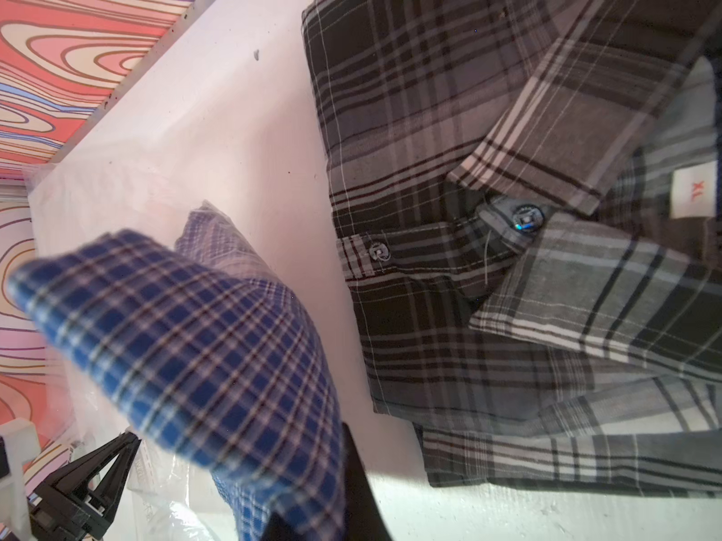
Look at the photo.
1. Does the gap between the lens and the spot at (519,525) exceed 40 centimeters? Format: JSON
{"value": false}
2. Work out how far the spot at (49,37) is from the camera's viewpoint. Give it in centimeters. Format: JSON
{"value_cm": 29}
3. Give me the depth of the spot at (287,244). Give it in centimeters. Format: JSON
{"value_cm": 27}
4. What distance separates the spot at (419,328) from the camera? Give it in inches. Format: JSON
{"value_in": 8}
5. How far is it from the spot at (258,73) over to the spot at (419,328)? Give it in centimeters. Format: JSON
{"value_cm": 24}
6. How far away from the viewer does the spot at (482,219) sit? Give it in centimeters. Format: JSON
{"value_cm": 17}
